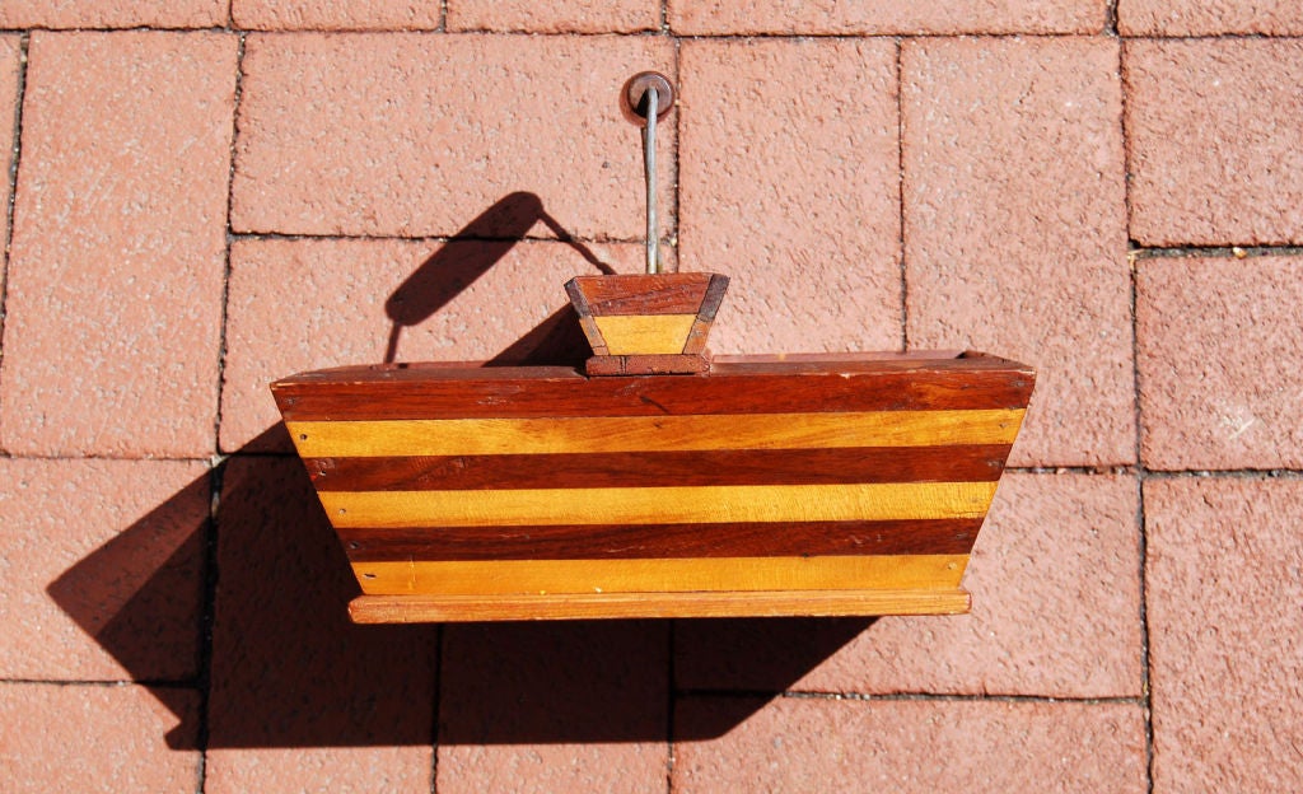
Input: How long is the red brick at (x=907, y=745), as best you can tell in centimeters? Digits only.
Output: 20.4
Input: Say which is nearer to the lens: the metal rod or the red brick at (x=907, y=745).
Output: metal rod
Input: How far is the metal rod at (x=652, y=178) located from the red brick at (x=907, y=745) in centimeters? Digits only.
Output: 27.0
